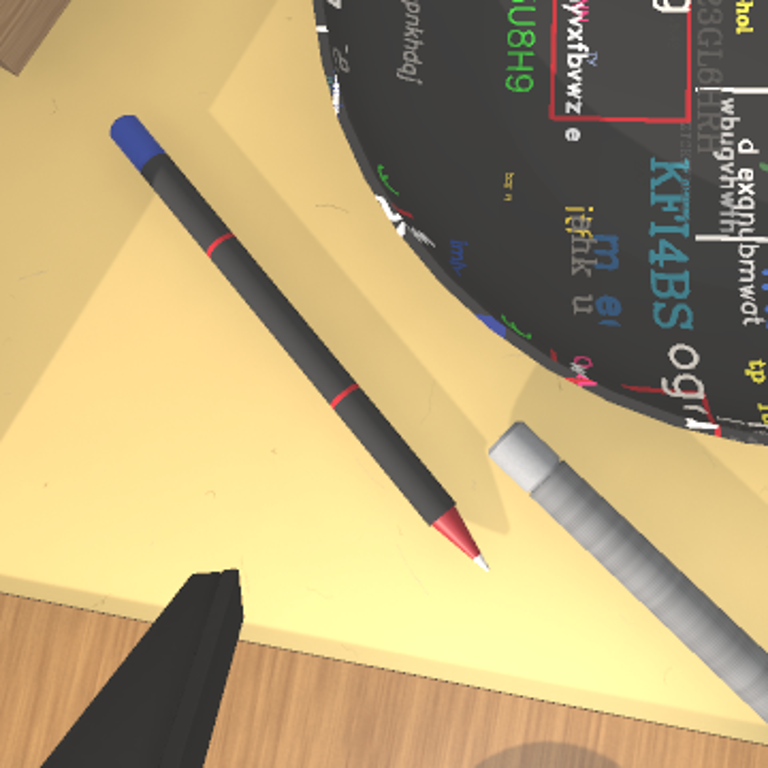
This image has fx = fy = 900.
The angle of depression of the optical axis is 80 degrees.
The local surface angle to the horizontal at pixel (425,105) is 26 degrees.
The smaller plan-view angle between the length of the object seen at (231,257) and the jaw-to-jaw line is 51 degrees.
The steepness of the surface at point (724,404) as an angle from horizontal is 40 degrees.
